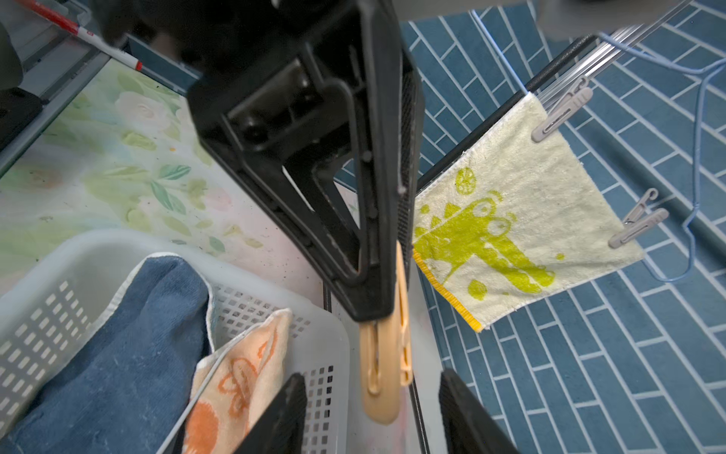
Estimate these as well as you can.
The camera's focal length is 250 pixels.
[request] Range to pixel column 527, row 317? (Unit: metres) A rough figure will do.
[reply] 0.53 m.
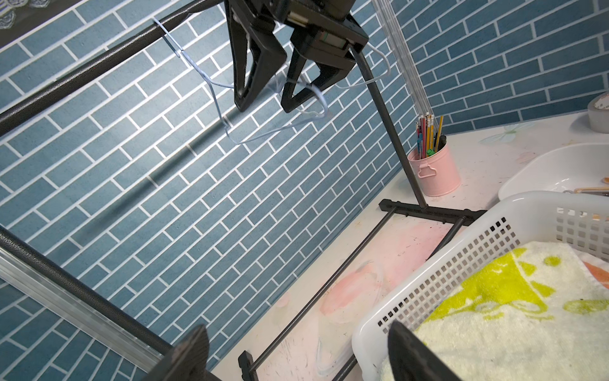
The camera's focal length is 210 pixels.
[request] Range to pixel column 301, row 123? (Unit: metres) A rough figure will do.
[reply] 0.66 m.
